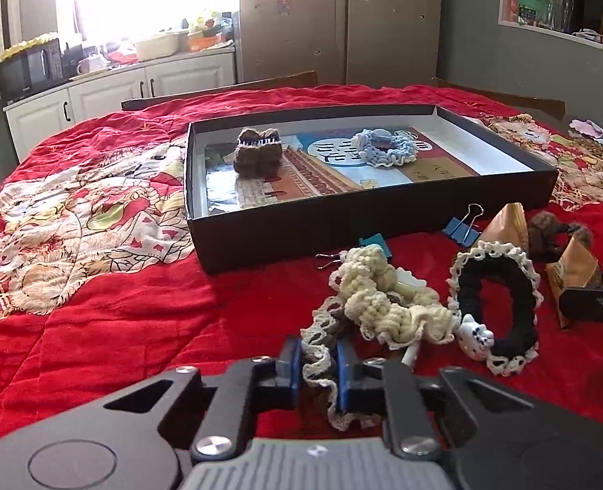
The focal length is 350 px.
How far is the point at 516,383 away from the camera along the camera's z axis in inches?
5.34

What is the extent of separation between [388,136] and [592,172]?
0.32 meters

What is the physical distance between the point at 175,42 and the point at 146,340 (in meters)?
1.91

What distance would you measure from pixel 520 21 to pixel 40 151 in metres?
1.52

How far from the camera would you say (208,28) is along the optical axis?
1.59m

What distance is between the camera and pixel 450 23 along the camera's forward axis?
131.2 centimetres

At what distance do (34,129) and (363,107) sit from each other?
1944 millimetres

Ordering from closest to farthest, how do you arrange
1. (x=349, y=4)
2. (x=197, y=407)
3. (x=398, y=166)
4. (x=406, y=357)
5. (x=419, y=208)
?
(x=197, y=407) < (x=406, y=357) < (x=419, y=208) < (x=398, y=166) < (x=349, y=4)

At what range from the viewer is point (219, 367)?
0.16 m

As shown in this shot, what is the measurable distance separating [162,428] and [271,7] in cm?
148.9

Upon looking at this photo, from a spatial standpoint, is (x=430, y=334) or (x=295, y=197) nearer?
(x=430, y=334)

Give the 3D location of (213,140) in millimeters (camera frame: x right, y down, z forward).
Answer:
(-98, -117, 373)

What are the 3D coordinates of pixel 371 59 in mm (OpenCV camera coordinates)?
(297, -821, 1370)

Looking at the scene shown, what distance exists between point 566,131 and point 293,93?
0.62 meters

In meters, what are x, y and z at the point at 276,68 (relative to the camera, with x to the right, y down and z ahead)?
(-0.110, -0.738, 1.328)

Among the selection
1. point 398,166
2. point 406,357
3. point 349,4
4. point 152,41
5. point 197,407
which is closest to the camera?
point 197,407

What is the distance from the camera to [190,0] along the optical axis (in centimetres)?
166.9

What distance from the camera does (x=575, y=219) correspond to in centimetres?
26.4

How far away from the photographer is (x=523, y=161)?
0.992 feet

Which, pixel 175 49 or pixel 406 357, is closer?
pixel 406 357

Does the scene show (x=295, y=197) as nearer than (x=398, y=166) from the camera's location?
Yes

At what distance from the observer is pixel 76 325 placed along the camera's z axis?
0.585 feet

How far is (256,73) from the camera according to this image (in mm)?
1326
